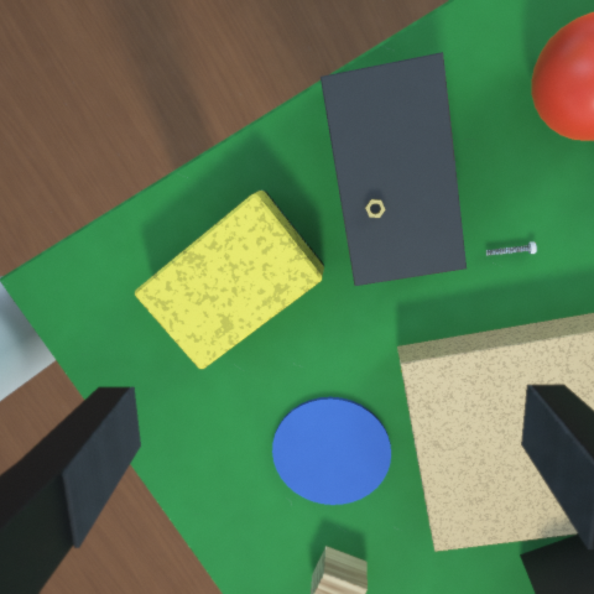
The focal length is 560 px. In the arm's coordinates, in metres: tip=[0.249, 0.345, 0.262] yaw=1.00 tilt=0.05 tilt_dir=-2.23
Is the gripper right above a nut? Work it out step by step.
Nut: at (375, 214)
Where the gripper would land: (345, 227)
Error right in the picture: about 0.018 m
Error up in the picture: about 0.015 m
Picture right, in the arm's axes = (cos(yaw), sin(yaw)) = (cos(1.00), sin(1.00)) = (0.540, 0.841)
Picture up, in the arm's axes = (-sin(yaw), cos(yaw)) = (-0.841, 0.540)
Move = error right * picture right + error up * picture up = 0.018 * (0.540, 0.841) + 0.015 * (-0.841, 0.540) = (-0.003, 0.023) m
New position = tip + move = (0.249, 0.345) + (-0.003, 0.023) = (0.246, 0.368) m
Distance to move = sqrt((-0.003)^2 + 0.023^2) = 0.023 m
Lined up (within 0.02 m)? 0.023 >= 0.02, so no
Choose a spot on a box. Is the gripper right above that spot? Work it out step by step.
Box: at (396, 168)
Where the gripper would land: (345, 227)
Error right in the picture: about 0.029 m
Error up in the picture: about 0.040 m
Picture right, in the arm's axes = (cos(yaw), sin(yaw)) = (cos(1.00), sin(1.00)) = (0.540, 0.841)
Picture up, in the arm's axes = (-sin(yaw), cos(yaw)) = (-0.841, 0.540)
Move = error right * picture right + error up * picture up = 0.029 * (0.540, 0.841) + 0.040 * (-0.841, 0.540) = (-0.018, 0.046) m
New position = tip + move = (0.249, 0.345) + (-0.018, 0.046) = (0.231, 0.391) m
Distance to move = sqrt((-0.018)^2 + 0.046^2) = 0.049 m
Lined up (within 0.02 m)? 0.049 >= 0.02, so no
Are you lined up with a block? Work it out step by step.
Block: at (339, 574)
Where the gripper would land: (345, 227)
Error right in the picture: about -0.005 m
Error up in the picture: about -0.259 m
Picture right, in the arm's axes = (cos(yaw), sin(yaw)) = (cos(1.00), sin(1.00)) = (0.540, 0.841)
Picture up, in the arm's axes = (-sin(yaw), cos(yaw)) = (-0.841, 0.540)
Move = error right * picture right + error up * picture up = -0.005 * (0.540, 0.841) + (-0.259) * (-0.841, 0.540) = (0.215, -0.144) m
New position = tip + move = (0.249, 0.345) + (0.215, -0.144) = (0.464, 0.201) m
Distance to move = sqrt(0.215^2 + (-0.144)^2) = 0.259 m
Lined up (within 0.02 m)? 0.259 >= 0.02, so no
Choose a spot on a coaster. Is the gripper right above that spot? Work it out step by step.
Coaster: at (332, 451)
Where the gripper would land: (345, 227)
Error right in the picture: about -0.010 m
Error up in the picture: about -0.167 m
Picture right, in the arm's axes = (cos(yaw), sin(yaw)) = (cos(1.00), sin(1.00)) = (0.540, 0.841)
Picture up, in the arm's axes = (-sin(yaw), cos(yaw)) = (-0.841, 0.540)
Move = error right * picture right + error up * picture up = -0.010 * (0.540, 0.841) + (-0.167) * (-0.841, 0.540) = (0.135, -0.099) m
New position = tip + move = (0.249, 0.345) + (0.135, -0.099) = (0.384, 0.246) m
Distance to move = sqrt(0.135^2 + (-0.099)^2) = 0.167 m
Lined up (within 0.02 m)? 0.167 >= 0.02, so no
